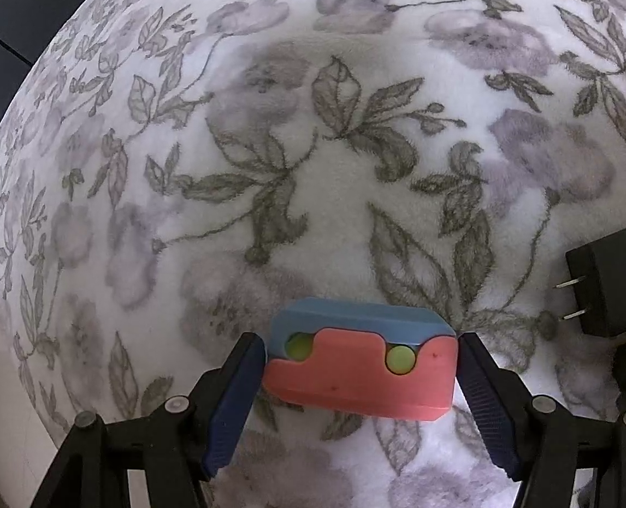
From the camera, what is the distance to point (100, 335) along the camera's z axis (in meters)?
0.173

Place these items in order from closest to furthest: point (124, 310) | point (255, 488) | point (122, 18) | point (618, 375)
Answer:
1. point (618, 375)
2. point (255, 488)
3. point (124, 310)
4. point (122, 18)

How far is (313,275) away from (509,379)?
0.291 feet

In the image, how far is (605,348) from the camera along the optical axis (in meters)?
0.101

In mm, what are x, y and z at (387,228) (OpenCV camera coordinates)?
(31, -11, 138)

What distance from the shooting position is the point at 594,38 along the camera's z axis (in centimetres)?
12.0

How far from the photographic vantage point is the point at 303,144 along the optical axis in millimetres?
155

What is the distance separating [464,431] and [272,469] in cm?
8.8

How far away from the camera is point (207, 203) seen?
0.539 ft

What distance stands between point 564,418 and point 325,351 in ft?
0.266

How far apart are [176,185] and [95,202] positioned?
7.6 centimetres

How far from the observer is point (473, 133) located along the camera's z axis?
13.4cm

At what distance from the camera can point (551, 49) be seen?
0.128 m

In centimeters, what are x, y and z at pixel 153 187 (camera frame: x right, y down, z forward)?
(-9.4, -3.8, 17.8)

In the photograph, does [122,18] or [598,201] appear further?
[122,18]

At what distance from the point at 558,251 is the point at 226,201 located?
15.6 centimetres

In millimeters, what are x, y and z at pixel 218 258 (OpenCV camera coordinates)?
(-46, 2, 157)

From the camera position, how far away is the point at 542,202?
12.0 centimetres

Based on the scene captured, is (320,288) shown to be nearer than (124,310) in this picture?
Yes

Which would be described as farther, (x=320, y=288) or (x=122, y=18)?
(x=122, y=18)

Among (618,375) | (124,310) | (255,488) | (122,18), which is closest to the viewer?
(618,375)

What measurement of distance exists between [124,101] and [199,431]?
239 millimetres

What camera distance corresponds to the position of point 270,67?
17.1cm
